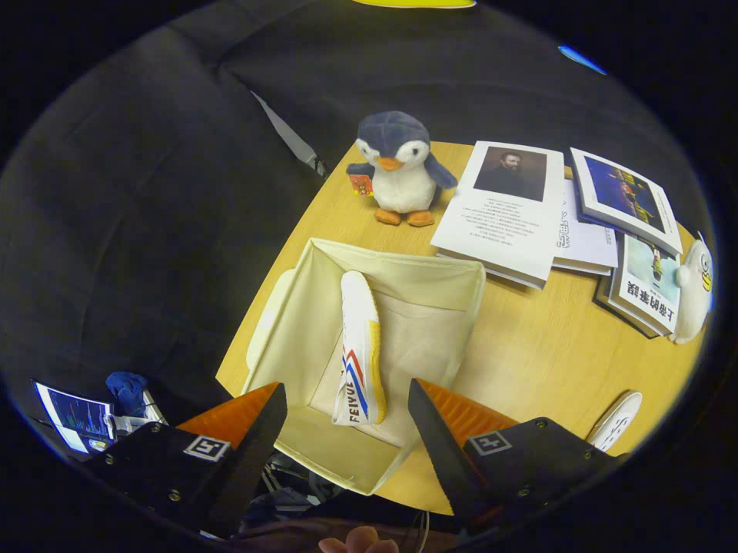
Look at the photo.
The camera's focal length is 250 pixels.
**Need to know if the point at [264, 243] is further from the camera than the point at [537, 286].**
Yes

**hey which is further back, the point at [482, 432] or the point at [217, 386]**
The point at [217, 386]

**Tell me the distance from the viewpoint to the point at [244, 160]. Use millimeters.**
770 mm

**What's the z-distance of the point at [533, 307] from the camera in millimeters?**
323 mm

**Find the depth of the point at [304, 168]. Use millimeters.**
1012 mm

